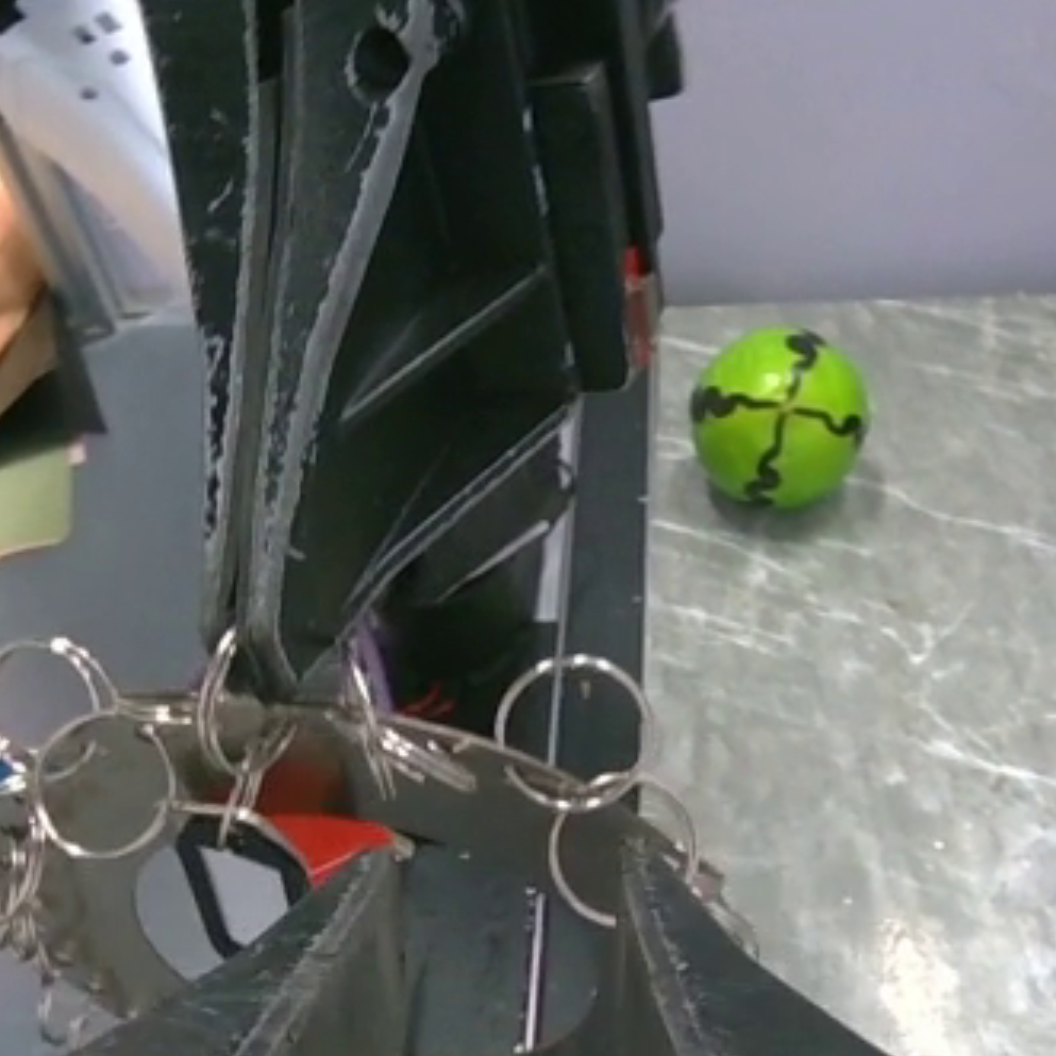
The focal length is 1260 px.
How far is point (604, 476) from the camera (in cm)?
63.8
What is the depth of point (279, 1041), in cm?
8.9
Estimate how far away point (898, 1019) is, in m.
0.45
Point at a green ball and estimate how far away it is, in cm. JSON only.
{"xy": [783, 406], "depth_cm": 55.0}
